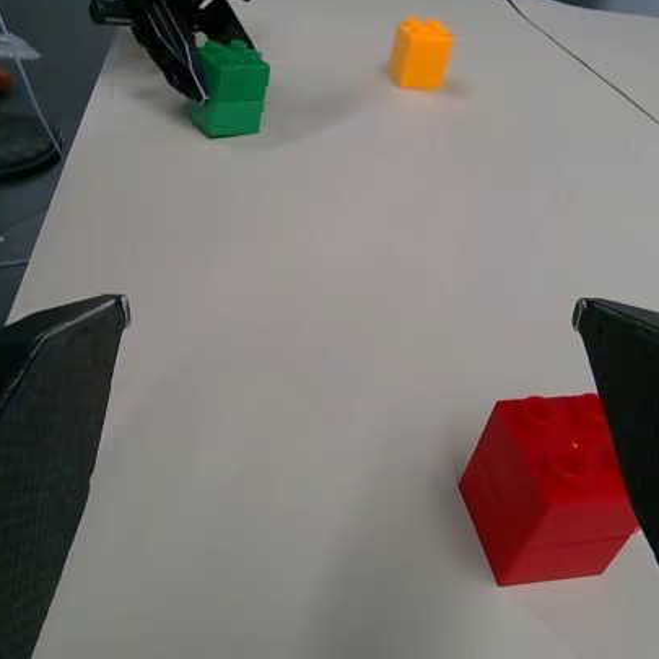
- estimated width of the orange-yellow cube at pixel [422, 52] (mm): 37
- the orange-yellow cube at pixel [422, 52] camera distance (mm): 432
